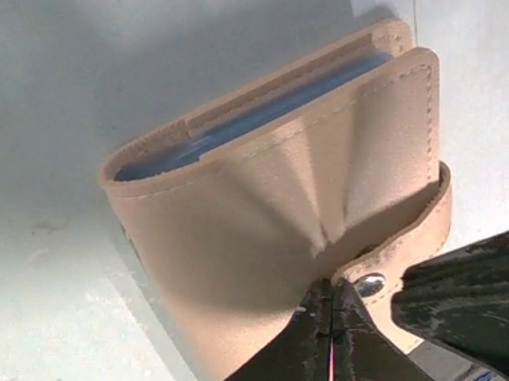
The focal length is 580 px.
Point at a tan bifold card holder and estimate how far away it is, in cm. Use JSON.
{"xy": [278, 193], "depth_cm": 12.6}
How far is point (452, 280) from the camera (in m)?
0.125
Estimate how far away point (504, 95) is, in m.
0.175
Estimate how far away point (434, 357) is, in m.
0.232
